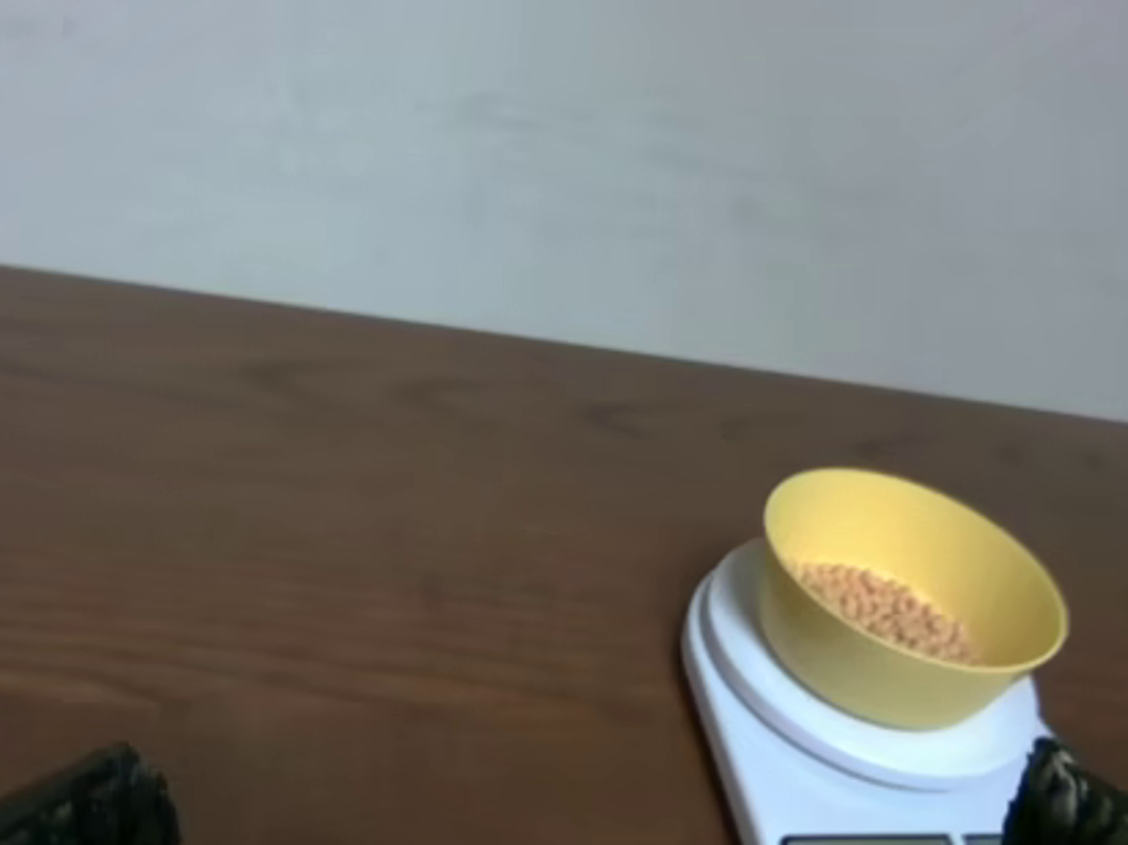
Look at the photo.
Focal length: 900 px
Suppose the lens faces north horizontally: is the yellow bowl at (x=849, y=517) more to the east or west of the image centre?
East
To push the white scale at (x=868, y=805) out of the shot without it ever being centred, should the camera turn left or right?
Left
